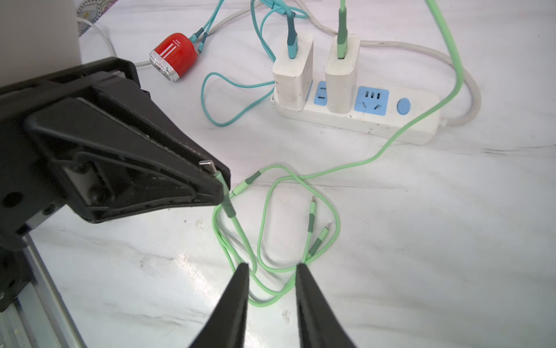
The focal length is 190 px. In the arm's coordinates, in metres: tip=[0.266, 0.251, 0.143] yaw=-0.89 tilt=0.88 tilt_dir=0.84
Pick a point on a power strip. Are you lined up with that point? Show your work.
Power strip: at (414, 129)
Spot straight below the gripper: (294, 265)
Error right in the picture ≈ 0.137 m
Error up in the picture ≈ 0.126 m
Picture right, in the arm's axes = (cos(yaw), sin(yaw)) = (cos(-0.89), sin(-0.89)) = (0.629, -0.777)
Picture up, in the arm's axes = (-sin(yaw), cos(yaw)) = (0.777, 0.629)
Move = error right × picture right + error up × picture up = 0.137 × (0.629, -0.777) + 0.126 × (0.777, 0.629) = (0.184, -0.027) m
Goal = tip + move = (0.266, 0.251) + (0.184, -0.027) = (0.450, 0.224) m
Length of the move = √(0.184² + (-0.027)²) = 0.186 m
Lined up (within 0.02 m)? 0.186 ≥ 0.02, so no
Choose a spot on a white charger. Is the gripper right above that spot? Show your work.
White charger: at (340, 76)
Spot straight below the gripper: (294, 265)
Error right in the picture ≈ 0.056 m
Error up in the picture ≈ 0.154 m
Picture right, in the arm's axes = (cos(yaw), sin(yaw)) = (cos(-0.89), sin(-0.89)) = (0.629, -0.777)
Picture up, in the arm's axes = (-sin(yaw), cos(yaw)) = (0.777, 0.629)
Move = error right × picture right + error up × picture up = 0.056 × (0.629, -0.777) + 0.154 × (0.777, 0.629) = (0.155, 0.053) m
Goal = tip + move = (0.266, 0.251) + (0.155, 0.053) = (0.421, 0.304) m
Length of the move = √(0.155² + 0.053²) = 0.164 m
Lined up (within 0.02 m)? 0.164 ≥ 0.02, so no
